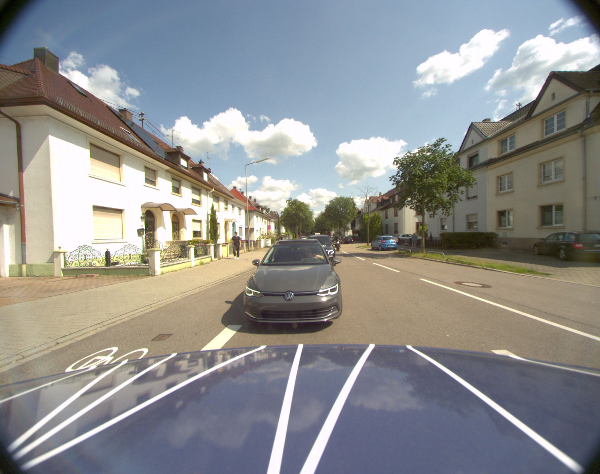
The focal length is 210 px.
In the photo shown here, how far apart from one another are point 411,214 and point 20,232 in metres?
40.3

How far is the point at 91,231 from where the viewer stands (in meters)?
9.40

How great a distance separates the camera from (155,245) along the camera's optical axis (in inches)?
535

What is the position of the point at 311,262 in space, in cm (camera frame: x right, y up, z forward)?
(26, -60, 541)

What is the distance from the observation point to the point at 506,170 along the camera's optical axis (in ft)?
56.6

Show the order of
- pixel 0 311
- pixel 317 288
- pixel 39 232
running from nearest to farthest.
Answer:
pixel 317 288
pixel 0 311
pixel 39 232

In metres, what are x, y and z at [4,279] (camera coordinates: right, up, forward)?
(-11.06, -1.50, 7.86)

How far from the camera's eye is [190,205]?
17.4 m

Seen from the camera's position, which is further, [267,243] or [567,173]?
[267,243]

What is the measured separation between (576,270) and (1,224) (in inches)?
890

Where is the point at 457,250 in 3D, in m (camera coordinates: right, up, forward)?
(13.69, -0.96, 18.48)

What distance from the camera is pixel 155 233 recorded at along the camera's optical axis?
44.6 ft

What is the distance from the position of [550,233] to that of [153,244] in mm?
26288

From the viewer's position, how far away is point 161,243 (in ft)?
45.4

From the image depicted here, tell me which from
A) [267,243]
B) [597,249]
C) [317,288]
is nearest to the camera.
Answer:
[317,288]

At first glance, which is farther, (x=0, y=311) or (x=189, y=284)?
(x=189, y=284)

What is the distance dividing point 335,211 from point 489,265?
37.9m

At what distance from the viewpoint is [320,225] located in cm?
7204

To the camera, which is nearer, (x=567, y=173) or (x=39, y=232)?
(x=39, y=232)

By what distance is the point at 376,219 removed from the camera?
3755 centimetres

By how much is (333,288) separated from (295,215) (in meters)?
24.7

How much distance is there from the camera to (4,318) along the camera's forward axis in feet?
14.1

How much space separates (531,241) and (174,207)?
26.1 m
